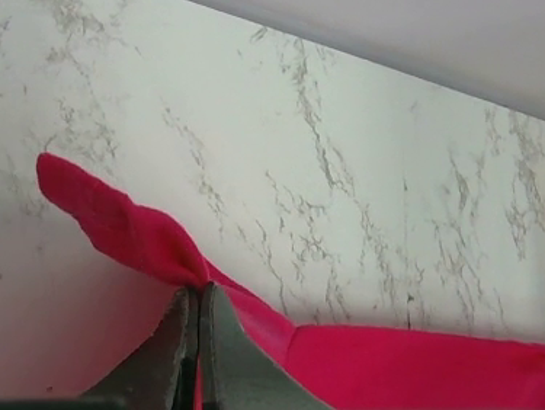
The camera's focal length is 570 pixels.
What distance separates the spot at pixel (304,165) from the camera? 15.2 inches
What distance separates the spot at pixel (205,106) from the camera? 13.6 inches
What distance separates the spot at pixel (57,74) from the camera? 11.4 inches
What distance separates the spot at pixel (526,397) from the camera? 18.6 inches
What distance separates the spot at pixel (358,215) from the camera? 16.2 inches
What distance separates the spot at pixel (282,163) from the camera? 14.8 inches
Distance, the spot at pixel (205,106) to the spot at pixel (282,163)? 2.5 inches
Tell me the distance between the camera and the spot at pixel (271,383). 3.3 inches
